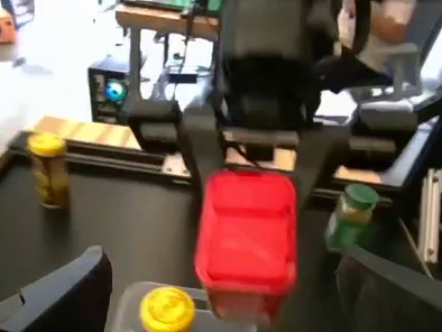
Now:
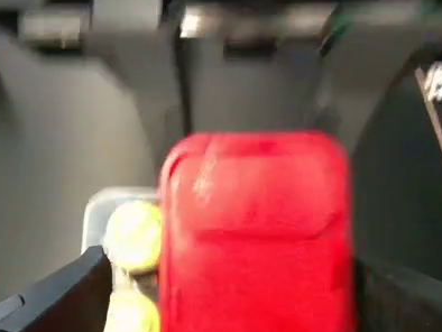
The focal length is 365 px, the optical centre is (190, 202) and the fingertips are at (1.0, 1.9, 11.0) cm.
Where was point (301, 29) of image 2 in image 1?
[285, 140]
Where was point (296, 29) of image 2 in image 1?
[283, 140]
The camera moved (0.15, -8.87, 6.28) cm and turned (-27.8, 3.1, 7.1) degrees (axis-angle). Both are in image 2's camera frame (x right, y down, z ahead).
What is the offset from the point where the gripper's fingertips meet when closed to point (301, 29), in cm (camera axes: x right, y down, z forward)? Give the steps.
Match in image 1: (285, 140)
Lens distortion: small
With the camera's turn undone = (285, 140) rotated by (27.8, -3.1, -7.1) degrees = (262, -89)
Shift in y = -89 − 29 = -118 px
Pixels from centre = -89 − 202 = -291 px
Depth = (focal length × move down − pixels from centre × move ahead) ÷ shift = (365 × (-8.87) − (-291) × 6.28) ÷ (-118) = (-3237.55 − (-1827.48)) ÷ (-118) = -1410.07 ÷ (-118) = 11.9 cm
Right of the camera = (x − centre x) × depth ÷ focal length = (301 − 190) × 11.9 ÷ 365 = 3.6 cm
Down from the camera = (y − centre y) × depth ÷ focal length = (29 − 202) × 11.9 ÷ 365 = -5.6 cm
Offset = (right, down, depth) − fingertips = (3.6, -5.6, 11.9) − (1.0, 1.9, 11.0) = (2.6, -7.5, 0.9) cm
Between the fingers? no
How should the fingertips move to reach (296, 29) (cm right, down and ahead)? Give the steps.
Match in image 1: (283, 140)
Lens distortion: small
With the camera's turn undone = (283, 140) rotated by (27.8, -3.1, -7.1) degrees = (259, -88)
Shift in y = -88 − 29 = -117 px
Pixels from centre = -88 − 202 = -290 px
Depth = (focal length × move down − pixels from centre × move ahead) ÷ shift = (365 × (-8.87) − (-290) × 6.28) ÷ (-117) = (-3237.55 − (-1821.2)) ÷ (-117) = -1416.35 ÷ (-117) = 12.1 cm
Right of the camera = (x − centre x) × depth ÷ focal length = (296 − 190) × 12.1 ÷ 365 = 3.5 cm
Down from the camera = (y − centre y) × depth ÷ focal length = (29 − 202) × 12.1 ÷ 365 = -5.7 cm
Offset = (right, down, depth) − fingertips = (3.5, -5.7, 12.1) − (1.0, 1.9, 11.0) = (2.5, -7.6, 1.1) cm
Between the fingers? no
